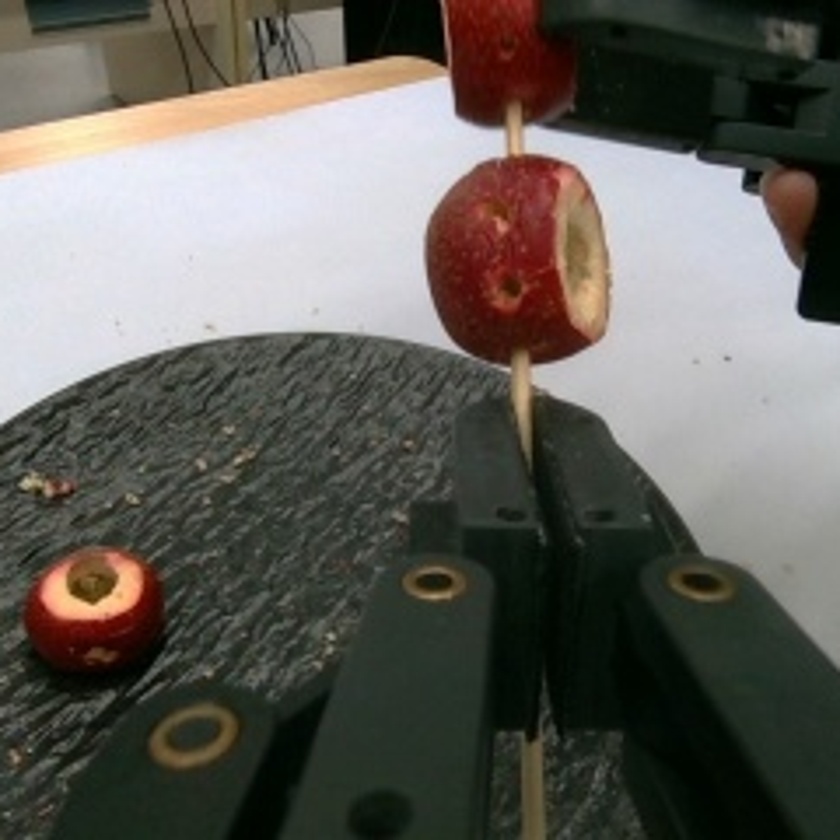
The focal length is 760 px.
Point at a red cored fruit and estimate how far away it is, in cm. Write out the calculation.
Location: (96, 603)
Edge pixels: (94, 547), (94, 670)
Size in pixels = 670 - 547 = 123 px
True size ≈ 2.8 cm
Distance from the camera = focal length * true size / size in pixels = 760 * 2.8 / 123 = 17.3 cm
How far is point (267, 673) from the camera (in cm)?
18.1
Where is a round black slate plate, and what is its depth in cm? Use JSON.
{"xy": [250, 449], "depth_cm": 23.0}
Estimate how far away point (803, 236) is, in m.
0.158
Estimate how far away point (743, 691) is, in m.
0.056
